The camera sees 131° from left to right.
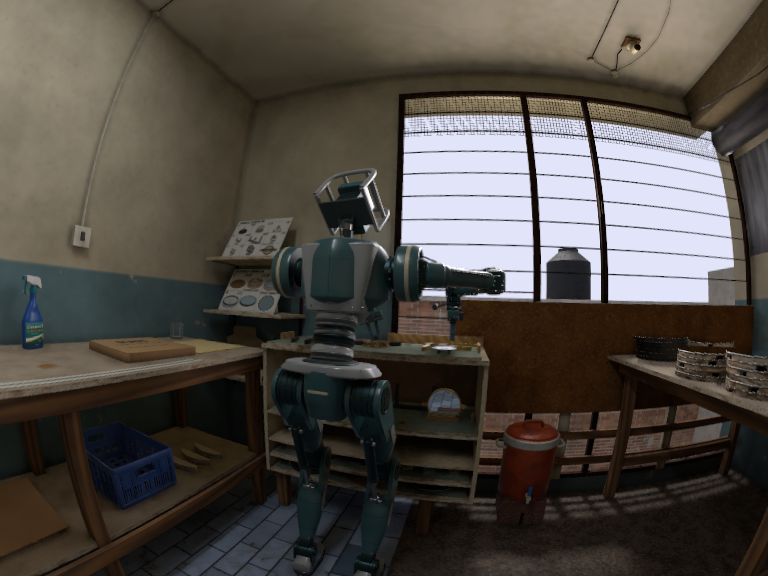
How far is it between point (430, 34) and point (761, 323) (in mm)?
2735

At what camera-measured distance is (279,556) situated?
103.8cm

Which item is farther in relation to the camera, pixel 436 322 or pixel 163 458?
pixel 436 322

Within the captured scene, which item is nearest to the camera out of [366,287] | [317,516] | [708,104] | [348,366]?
[348,366]

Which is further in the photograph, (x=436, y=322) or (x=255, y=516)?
(x=436, y=322)

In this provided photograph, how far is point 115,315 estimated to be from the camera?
1250 mm

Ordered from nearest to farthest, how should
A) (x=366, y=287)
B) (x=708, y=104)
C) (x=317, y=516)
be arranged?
(x=366, y=287) → (x=317, y=516) → (x=708, y=104)

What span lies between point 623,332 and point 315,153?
2.155 meters

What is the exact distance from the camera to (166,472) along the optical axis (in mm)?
1007

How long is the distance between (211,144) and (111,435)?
1.772 meters

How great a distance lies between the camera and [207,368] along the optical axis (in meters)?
1.118

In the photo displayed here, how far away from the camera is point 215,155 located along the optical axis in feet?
6.214

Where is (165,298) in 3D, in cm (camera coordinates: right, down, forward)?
(-120.4, 5.8, 158.3)

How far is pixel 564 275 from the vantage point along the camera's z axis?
21.869 ft

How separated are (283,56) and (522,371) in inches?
92.05

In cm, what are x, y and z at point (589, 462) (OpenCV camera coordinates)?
(116.7, 99.1, 148.2)

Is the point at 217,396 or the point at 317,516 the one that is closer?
the point at 317,516

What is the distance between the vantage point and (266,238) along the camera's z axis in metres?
1.905

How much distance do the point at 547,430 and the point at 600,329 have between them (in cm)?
61.8

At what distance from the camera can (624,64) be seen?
4.545 feet

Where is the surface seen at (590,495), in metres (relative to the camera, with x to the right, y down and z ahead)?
(1.196, 1.202, 1.429)

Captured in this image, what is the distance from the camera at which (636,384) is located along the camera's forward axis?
1377 mm

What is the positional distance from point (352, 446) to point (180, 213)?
1564 mm
